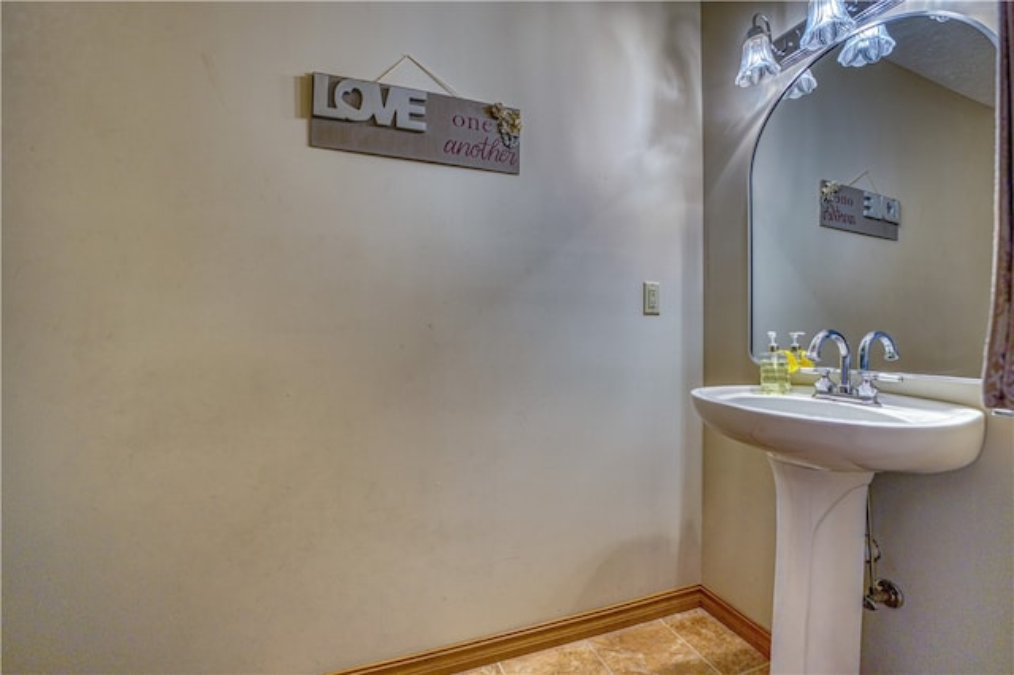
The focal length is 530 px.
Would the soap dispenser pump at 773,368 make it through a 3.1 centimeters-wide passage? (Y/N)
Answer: N
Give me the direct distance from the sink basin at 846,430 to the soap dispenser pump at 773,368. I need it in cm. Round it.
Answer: 45 centimeters
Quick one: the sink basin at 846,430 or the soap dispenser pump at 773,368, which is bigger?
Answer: the sink basin
